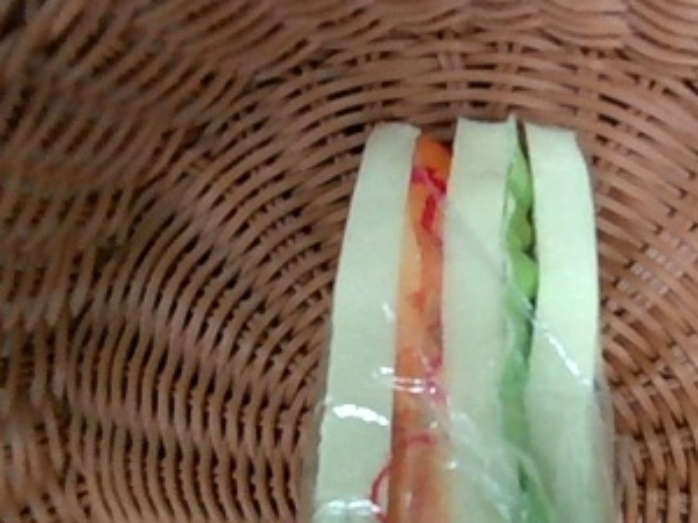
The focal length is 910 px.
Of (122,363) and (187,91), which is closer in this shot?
(187,91)

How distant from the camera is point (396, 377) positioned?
0.159m

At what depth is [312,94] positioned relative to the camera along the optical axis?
219mm

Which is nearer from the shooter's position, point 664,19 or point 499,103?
point 664,19

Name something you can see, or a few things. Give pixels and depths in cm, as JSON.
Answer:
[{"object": "sandwich", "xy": [459, 426], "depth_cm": 15.1}]

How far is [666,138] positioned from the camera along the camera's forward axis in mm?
198

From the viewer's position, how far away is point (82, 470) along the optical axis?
0.253 metres

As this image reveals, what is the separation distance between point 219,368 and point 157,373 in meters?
0.017

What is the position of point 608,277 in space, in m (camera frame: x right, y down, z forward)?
(0.061, 0.004, 0.205)

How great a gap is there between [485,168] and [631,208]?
0.048 metres

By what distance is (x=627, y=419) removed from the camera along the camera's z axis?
0.209 m

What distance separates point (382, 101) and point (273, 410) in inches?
3.23

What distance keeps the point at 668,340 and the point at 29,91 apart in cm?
15.1

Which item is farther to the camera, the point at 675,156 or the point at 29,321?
the point at 29,321

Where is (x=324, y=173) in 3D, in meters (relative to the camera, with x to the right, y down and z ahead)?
(-0.005, -0.021, 0.221)

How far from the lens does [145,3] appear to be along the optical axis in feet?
0.630

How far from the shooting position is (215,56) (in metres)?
0.212

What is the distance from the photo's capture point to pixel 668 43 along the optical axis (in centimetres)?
18.5
